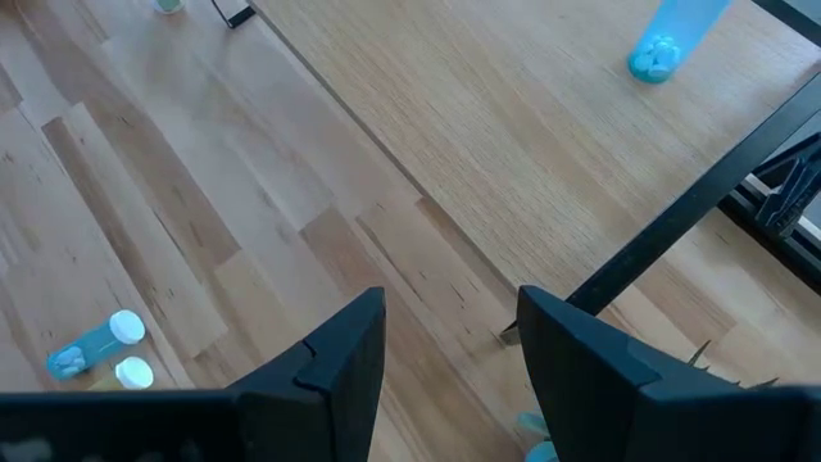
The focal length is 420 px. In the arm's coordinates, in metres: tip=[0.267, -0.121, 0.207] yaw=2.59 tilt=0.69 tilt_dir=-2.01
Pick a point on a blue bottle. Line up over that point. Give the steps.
Blue bottle: at (118, 334)
Where the gripper would land: (457, 348)
Gap right in the image ~ -0.252 m
Gap up in the image ~ 0.007 m
Image right, in the arm's axes = (cos(yaw), sin(yaw)) = (cos(2.59), sin(2.59)) = (-0.852, 0.524)
Image up, in the arm's axes = (-sin(yaw), cos(yaw)) = (-0.524, -0.852)
Move = gap right * image right + gap up * image up = -0.252 * (-0.852, 0.524) + 0.007 * (-0.524, -0.852) = (0.211, -0.138) m
New position = tip + move = (0.267, -0.121) + (0.211, -0.138) = (0.478, -0.259) m
Distance to move = sqrt(0.211**2 + (-0.138)**2) = 0.252 m
Lined up before the move (within 0.02 m)? 0.252 >= 0.02, so no
